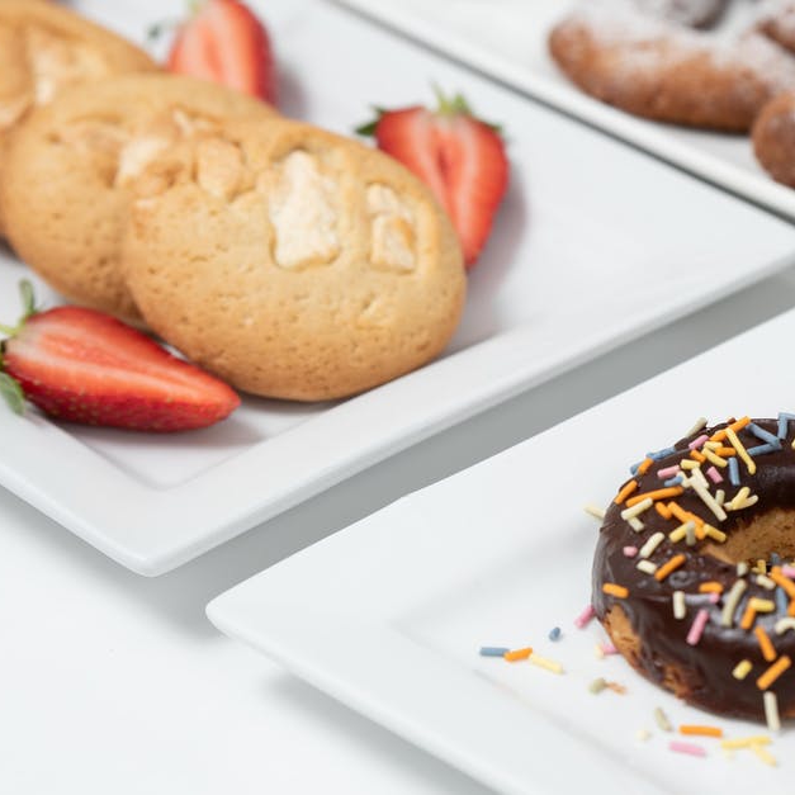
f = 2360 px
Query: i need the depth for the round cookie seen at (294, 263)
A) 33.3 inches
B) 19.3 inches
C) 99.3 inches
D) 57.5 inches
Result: B)
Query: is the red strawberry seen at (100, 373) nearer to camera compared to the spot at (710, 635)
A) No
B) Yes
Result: A)
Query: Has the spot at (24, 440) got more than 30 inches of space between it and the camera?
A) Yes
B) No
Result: B)
